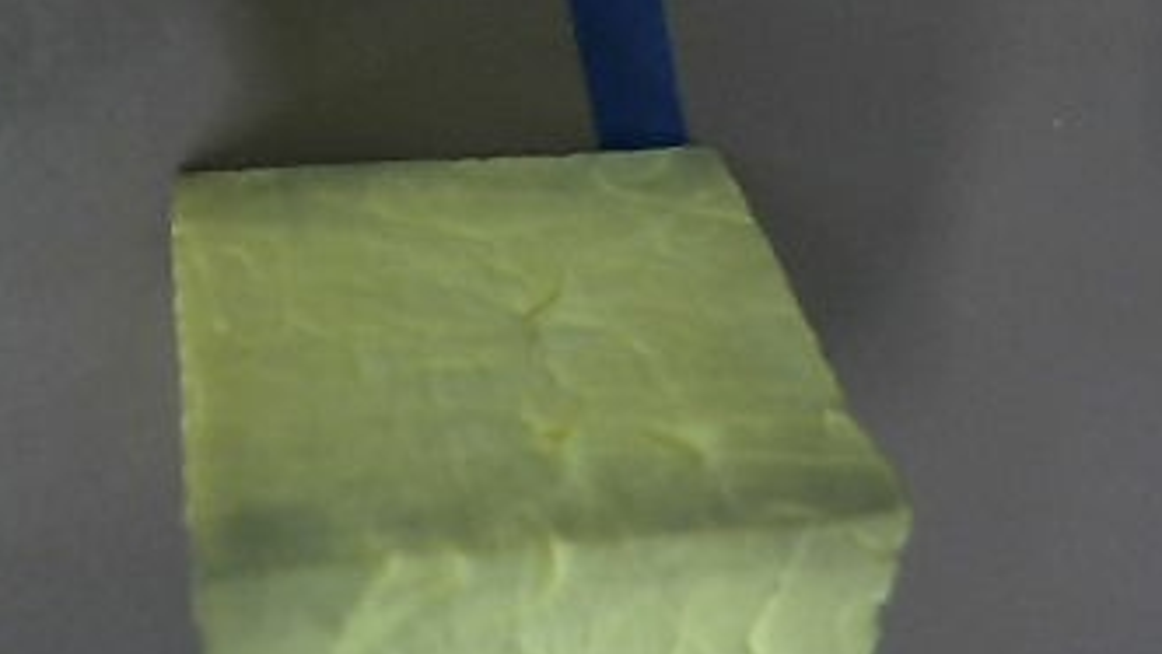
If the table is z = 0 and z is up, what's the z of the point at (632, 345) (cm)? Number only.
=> 3.5
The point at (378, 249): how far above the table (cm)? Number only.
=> 1.7
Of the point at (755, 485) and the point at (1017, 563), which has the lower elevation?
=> point at (1017, 563)
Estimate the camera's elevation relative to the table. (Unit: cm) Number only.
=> 15.3
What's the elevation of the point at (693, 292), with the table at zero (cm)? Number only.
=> 2.7
